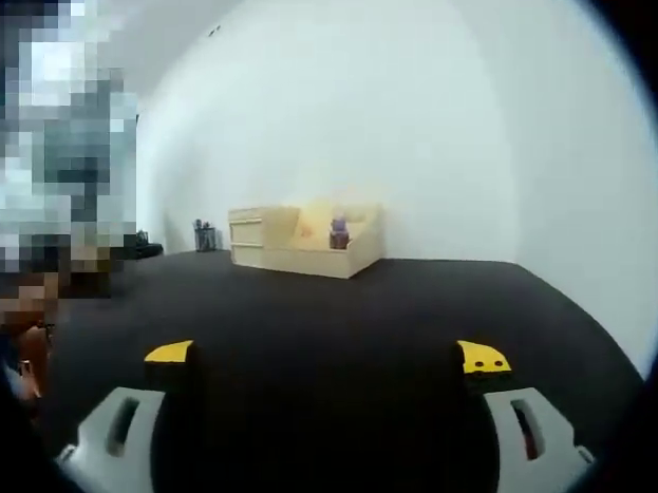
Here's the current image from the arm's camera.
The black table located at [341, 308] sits twenty-seven centimetres from the camera.
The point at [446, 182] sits forty-nine centimetres from the camera.
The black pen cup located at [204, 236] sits eighty-four centimetres from the camera.
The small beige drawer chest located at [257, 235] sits fifty-two centimetres from the camera.
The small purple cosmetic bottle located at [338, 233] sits forty-four centimetres from the camera.
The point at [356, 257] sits forty-four centimetres from the camera.
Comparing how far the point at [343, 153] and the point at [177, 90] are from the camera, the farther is the point at [177, 90].
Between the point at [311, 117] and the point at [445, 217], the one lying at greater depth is the point at [311, 117].
